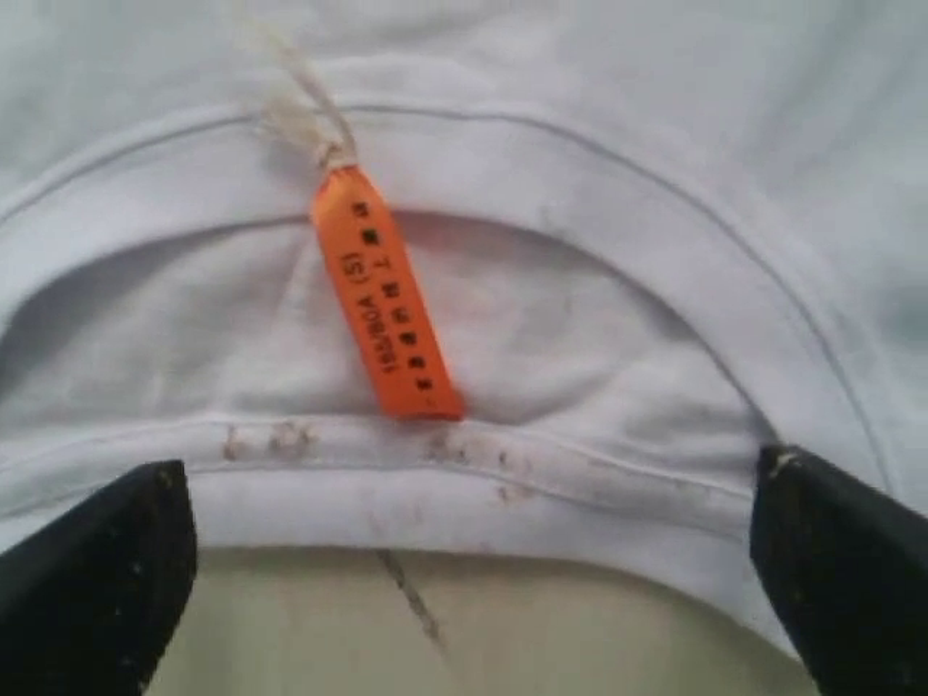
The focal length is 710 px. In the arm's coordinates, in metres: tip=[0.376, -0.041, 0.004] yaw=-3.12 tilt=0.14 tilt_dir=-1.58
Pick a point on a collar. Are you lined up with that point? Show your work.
Collar: at (479, 480)
Where the gripper would land: (468, 440)
Offset right in the image: about 0.003 m
Offset up in the image: about -0.009 m
Image right, in the arm's axes = (cos(yaw), sin(yaw)) = (cos(-3.12), sin(-3.12)) = (-1.000, -0.022)
Image up, in the arm's axes = (-sin(yaw), cos(yaw)) = (0.022, -1.000)
Move = offset right * image right + offset up * image up = 0.003 * (-1.000, -0.022) + (-0.009) * (0.022, -1.000) = (-0.003, 0.009) m
Target = tip + move = (0.376, -0.041) + (-0.003, 0.009) = (0.373, -0.032) m
Distance to move = sqrt((-0.003)^2 + 0.009^2) = 0.009 m
Lined up (within 0.02 m)? 0.009 < 0.02, so yes
